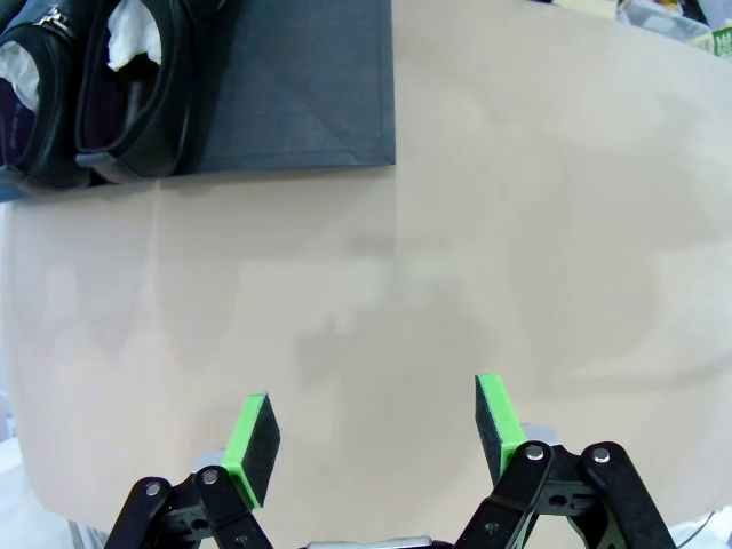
Determine whether the spot at column 88, row 77 is positioned farther from the camera than the spot at column 658, row 312. Answer yes or no.
=> no
Does the spot at column 108, row 21 fall at a range of less than 38 centimeters from the camera? Answer yes or no.
=> yes
Range to the spot at column 540, row 219 in cm?
=> 34.8 centimeters
I'd like the distance from the camera to the spot at column 636, row 310. In cm, please.
=> 34.7 centimeters
How far is the spot at column 540, row 219 away from the spot at column 28, row 248 in cm?
=> 53.9 centimeters
Estimate the real-world distance between the spot at column 108, row 21 and the spot at column 463, row 248. In cm, please.
=> 32.7 centimeters
How far back from the lens is the spot at column 463, row 248 in cm?
=> 34.9 centimeters
Could you work out the distance between the spot at column 658, row 312 and the spot at column 88, row 77 in cm?
=> 51.8 centimeters
